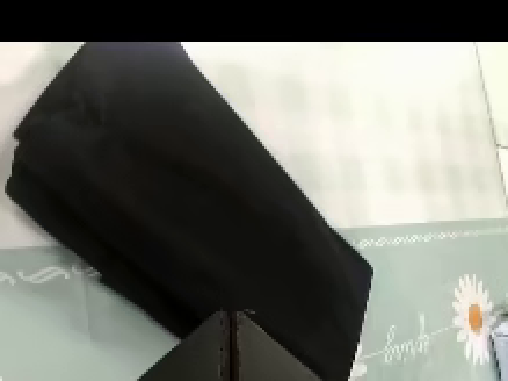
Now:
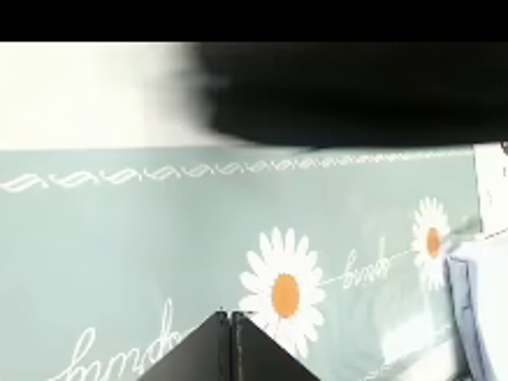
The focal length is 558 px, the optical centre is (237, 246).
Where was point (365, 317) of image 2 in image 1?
out of view
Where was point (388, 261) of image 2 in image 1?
[429, 337]
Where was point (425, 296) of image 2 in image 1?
[470, 371]
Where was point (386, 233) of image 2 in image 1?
[425, 309]
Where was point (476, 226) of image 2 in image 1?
out of view
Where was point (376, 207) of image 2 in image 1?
[415, 285]
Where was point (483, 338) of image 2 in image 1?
out of view
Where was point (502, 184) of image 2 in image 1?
out of view
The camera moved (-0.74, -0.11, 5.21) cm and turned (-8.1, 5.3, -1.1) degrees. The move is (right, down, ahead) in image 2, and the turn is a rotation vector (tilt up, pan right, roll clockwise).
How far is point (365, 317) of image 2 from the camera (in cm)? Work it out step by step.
In image 1: out of view, so can't triangulate
Depth ≈ 56.8 cm
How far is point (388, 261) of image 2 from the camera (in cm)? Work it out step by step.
In image 1: (429, 337)
Lens distortion: small
Corrected for the turn = (429, 337) rotated by (8.1, -5.3, 1.1) degrees = (370, 259)
Shift in x = 370 − 388 = -18 px
Pixels from centre = 370 − 237 = 133 px
Depth = (focal length × move right − pixels from centre × move ahead) / shift = (558 × (-0.74) − 133 × 5.21) / (-18) = (-412.92 − 692.93) / (-18) = -1105.85 / (-18) = 61.4 cm
